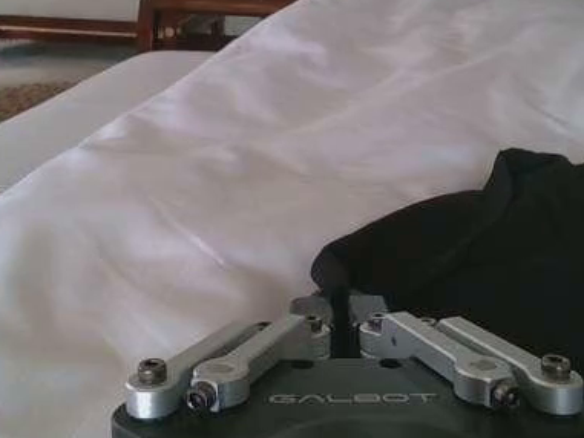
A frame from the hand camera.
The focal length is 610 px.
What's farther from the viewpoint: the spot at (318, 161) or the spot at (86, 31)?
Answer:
the spot at (86, 31)
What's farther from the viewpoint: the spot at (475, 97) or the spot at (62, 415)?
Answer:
the spot at (475, 97)
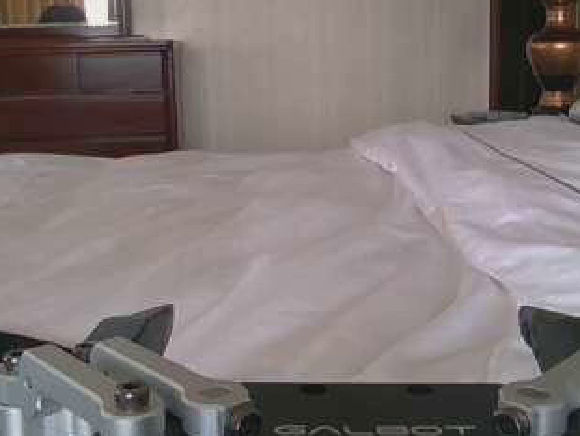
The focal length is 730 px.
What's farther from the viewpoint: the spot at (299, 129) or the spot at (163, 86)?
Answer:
the spot at (299, 129)
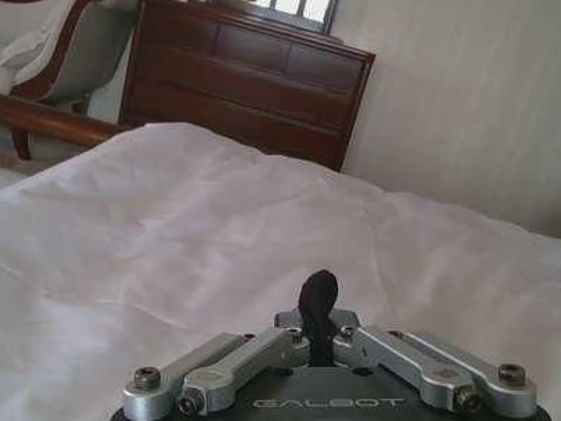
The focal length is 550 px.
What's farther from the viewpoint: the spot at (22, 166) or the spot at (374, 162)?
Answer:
the spot at (374, 162)
